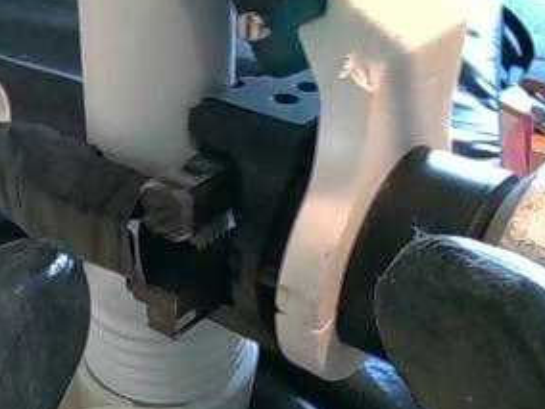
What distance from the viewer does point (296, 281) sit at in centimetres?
15.0

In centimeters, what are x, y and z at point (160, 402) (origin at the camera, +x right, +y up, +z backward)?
(-2.8, -4.9, -19.2)

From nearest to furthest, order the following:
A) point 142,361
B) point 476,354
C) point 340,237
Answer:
point 476,354
point 340,237
point 142,361

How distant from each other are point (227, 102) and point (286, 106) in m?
0.01

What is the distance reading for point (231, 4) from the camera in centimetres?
15.2

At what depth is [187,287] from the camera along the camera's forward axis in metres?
0.16

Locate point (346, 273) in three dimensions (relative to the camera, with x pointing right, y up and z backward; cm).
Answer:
(1.3, -1.3, -14.9)

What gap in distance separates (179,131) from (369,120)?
40 millimetres

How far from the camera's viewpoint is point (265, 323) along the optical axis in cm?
16.1

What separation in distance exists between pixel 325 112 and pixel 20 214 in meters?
0.07

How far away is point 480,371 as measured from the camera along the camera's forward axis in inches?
3.26

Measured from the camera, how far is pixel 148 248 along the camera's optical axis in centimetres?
15.3

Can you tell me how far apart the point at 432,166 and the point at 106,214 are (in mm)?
64

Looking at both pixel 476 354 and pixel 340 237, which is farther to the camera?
pixel 340 237

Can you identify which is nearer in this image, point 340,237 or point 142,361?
point 340,237

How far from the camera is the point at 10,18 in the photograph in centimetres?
45.0

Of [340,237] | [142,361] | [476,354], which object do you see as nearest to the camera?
[476,354]

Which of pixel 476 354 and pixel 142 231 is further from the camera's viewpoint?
pixel 142 231

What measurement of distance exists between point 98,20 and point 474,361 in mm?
101

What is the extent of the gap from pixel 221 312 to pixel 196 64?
53 mm

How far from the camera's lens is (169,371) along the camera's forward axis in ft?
0.62

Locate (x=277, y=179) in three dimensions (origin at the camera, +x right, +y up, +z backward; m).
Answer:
(0.001, 0.005, -0.150)

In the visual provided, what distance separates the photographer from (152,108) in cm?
15.5
